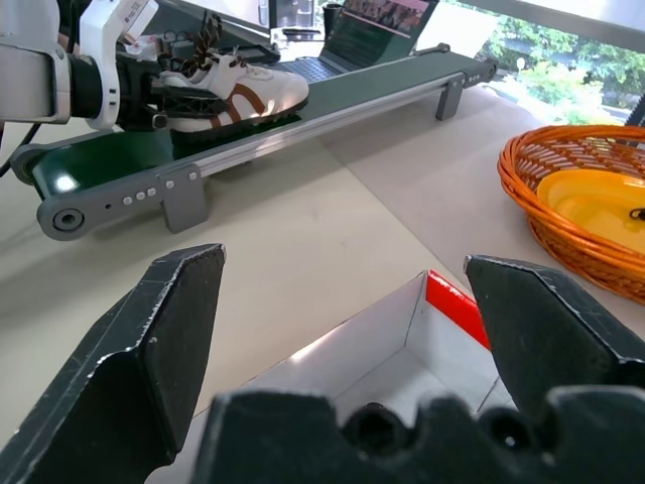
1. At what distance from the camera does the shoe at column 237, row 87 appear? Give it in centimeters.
37.5
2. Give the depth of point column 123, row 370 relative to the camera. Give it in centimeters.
5.8
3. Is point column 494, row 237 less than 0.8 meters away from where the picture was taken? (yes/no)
Yes
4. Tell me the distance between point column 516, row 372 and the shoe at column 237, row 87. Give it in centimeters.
36.0
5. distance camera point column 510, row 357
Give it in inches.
3.3
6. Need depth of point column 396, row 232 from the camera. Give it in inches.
16.0
